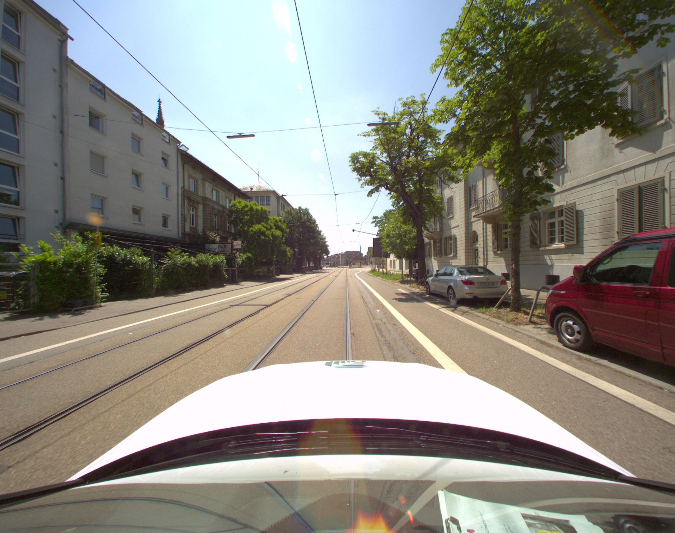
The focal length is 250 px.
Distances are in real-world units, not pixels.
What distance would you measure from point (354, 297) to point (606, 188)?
10223 millimetres

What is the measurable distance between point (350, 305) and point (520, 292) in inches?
221

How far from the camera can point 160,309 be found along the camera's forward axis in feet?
35.5

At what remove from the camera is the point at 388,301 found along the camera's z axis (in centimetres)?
1086

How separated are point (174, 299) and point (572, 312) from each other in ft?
53.2

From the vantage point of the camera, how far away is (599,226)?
9.17 m

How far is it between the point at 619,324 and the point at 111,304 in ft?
55.9

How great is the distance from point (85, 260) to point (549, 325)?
50.6ft

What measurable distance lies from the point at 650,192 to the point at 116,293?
23.0 metres

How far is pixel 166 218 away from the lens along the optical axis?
24058 millimetres

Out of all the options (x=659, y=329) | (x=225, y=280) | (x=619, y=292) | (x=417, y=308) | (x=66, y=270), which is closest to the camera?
(x=659, y=329)

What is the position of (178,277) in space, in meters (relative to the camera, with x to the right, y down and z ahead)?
(-10.52, 0.78, 16.20)

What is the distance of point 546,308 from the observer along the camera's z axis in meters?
5.02

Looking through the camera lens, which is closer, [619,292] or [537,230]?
[619,292]

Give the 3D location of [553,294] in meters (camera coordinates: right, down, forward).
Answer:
(4.06, 0.56, 4.86)

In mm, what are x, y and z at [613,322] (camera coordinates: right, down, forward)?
(4048, 852, 3764)

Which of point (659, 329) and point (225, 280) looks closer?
point (659, 329)

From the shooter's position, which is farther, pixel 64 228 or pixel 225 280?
pixel 225 280

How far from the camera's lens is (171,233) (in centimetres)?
2431

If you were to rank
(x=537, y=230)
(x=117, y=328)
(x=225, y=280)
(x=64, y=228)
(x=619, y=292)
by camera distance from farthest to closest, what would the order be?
(x=225, y=280) → (x=64, y=228) → (x=537, y=230) → (x=117, y=328) → (x=619, y=292)

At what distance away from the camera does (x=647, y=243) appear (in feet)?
11.2

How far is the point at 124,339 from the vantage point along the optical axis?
18.0 ft

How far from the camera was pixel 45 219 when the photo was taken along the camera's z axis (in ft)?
46.3
